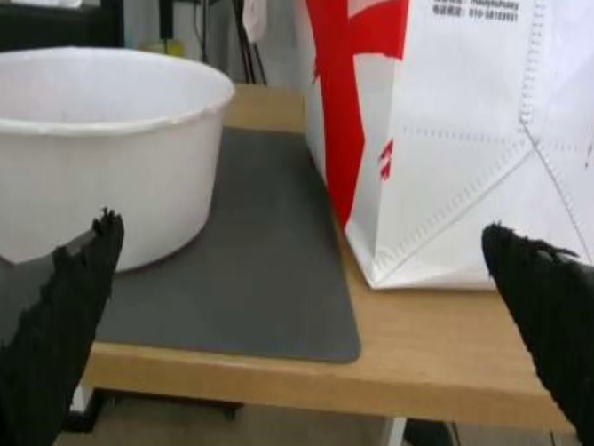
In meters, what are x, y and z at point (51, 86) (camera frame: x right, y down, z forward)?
(-0.249, -0.104, 0.417)

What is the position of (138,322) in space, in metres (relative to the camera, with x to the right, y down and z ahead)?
(-0.108, 0.050, 0.284)

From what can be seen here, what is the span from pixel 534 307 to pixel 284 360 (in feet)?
0.637

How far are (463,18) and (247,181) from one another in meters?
0.256

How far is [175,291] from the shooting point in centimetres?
31.2

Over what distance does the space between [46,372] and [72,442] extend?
1.306 meters

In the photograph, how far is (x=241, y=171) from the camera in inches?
19.57

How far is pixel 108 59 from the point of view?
1.455ft

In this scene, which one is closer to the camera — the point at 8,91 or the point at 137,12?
the point at 8,91

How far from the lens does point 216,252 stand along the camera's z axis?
0.361 metres

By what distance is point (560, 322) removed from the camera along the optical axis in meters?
0.097

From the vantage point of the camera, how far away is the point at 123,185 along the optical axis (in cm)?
28.4

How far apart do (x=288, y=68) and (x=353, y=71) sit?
2.784 m

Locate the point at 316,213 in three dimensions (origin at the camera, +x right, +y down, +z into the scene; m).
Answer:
(0.019, -0.007, 0.439)

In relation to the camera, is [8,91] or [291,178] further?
[291,178]

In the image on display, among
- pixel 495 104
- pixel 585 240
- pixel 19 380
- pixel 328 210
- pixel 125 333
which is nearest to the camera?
pixel 19 380

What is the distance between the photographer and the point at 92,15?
697mm

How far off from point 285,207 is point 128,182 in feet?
0.613

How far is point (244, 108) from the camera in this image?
2.299ft

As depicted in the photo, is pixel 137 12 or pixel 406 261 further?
pixel 137 12

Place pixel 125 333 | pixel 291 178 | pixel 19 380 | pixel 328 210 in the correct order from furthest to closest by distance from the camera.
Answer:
pixel 291 178, pixel 328 210, pixel 125 333, pixel 19 380

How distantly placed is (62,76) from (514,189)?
1.389 feet

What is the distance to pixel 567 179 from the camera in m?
0.336
